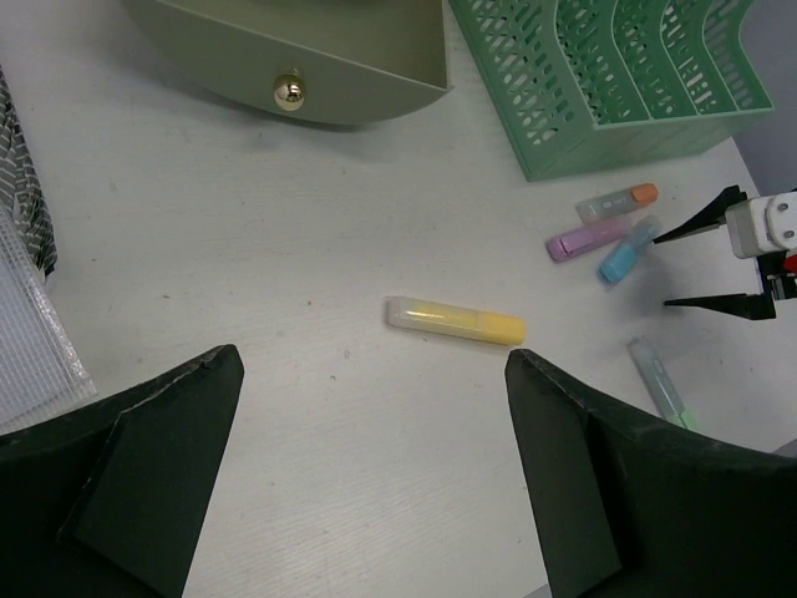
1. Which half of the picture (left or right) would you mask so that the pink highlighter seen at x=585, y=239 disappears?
right
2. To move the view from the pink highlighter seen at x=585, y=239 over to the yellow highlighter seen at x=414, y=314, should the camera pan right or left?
left
